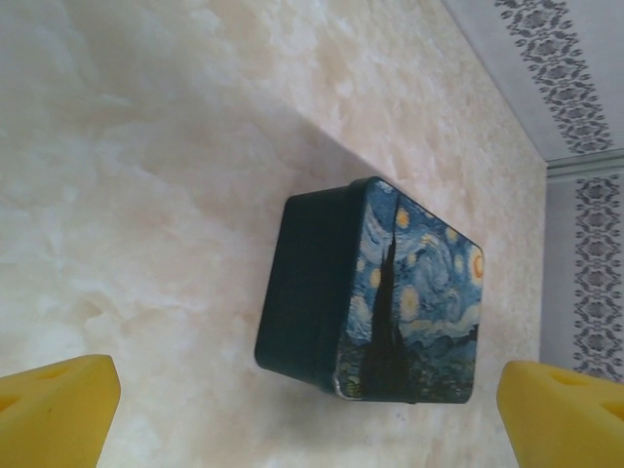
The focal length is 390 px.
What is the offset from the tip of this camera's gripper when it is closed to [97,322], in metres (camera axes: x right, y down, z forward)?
(-0.103, 0.008, 0.094)

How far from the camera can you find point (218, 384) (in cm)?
23.3

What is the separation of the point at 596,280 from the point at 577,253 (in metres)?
0.06

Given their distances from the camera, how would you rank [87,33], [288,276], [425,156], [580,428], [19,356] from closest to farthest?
[580,428]
[19,356]
[87,33]
[288,276]
[425,156]

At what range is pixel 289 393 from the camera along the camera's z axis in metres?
0.27

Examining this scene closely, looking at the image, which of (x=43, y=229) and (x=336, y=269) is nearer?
(x=43, y=229)

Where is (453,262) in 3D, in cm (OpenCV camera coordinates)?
(11.3, 1.9, 29.2)

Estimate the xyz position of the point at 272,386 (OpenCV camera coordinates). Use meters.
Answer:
(-0.023, 0.102, 0.261)

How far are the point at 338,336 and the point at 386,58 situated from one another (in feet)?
0.97

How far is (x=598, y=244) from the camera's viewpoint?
73.7 cm

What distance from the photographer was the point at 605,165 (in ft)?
2.49

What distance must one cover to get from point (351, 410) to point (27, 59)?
314 millimetres

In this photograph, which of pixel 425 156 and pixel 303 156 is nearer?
pixel 303 156

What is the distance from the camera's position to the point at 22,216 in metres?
0.17

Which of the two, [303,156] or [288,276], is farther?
[303,156]

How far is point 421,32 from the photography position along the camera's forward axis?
0.43 meters

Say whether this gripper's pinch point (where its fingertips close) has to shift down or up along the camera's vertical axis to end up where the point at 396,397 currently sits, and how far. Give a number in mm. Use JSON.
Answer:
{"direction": "down", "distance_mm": 63}

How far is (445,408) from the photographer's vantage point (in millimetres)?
428

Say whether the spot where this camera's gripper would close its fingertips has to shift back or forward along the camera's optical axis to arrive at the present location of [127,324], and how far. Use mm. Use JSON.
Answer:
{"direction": "forward", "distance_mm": 104}

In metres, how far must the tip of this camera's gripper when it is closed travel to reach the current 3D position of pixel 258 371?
0.17

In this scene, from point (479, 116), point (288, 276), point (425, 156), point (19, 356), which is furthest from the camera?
point (479, 116)

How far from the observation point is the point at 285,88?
0.930ft

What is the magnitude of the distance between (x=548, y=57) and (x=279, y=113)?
0.52 meters

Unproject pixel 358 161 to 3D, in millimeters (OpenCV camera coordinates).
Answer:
(47, -67, 339)

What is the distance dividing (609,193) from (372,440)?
0.73 metres

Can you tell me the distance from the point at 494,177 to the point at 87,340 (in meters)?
0.56

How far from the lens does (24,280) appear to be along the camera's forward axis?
168 millimetres
